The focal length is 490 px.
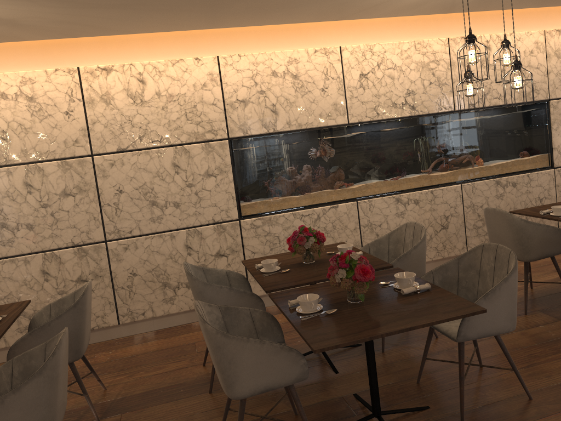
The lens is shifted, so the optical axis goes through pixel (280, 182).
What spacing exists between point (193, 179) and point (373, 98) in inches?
79.1

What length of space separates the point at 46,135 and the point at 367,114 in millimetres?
3063

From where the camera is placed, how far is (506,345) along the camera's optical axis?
11.4ft

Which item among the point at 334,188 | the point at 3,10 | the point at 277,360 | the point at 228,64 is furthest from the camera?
the point at 334,188

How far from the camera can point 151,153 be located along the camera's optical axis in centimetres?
448

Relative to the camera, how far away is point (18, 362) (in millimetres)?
2527

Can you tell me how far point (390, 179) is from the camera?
5135mm

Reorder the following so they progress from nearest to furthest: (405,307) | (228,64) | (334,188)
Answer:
(405,307), (228,64), (334,188)

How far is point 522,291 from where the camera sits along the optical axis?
4.44m

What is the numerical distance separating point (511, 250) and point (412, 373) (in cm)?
108

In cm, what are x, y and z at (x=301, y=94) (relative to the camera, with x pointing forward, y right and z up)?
(481, 20, 87)

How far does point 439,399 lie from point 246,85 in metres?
3.12

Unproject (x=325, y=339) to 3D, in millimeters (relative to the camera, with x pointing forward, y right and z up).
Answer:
(2263, 208, -731)

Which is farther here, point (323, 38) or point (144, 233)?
point (323, 38)

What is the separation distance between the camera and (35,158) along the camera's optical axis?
4239 millimetres

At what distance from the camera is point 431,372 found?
3.23 m

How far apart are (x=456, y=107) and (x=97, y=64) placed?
3.67 metres

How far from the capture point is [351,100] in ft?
16.2

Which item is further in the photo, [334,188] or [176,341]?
[334,188]

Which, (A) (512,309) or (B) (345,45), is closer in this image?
(A) (512,309)

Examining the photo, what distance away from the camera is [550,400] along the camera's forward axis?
2.76 m

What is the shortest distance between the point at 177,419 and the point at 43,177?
7.97 ft

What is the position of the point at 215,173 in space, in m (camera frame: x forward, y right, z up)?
(4.65, -0.62, 0.08)
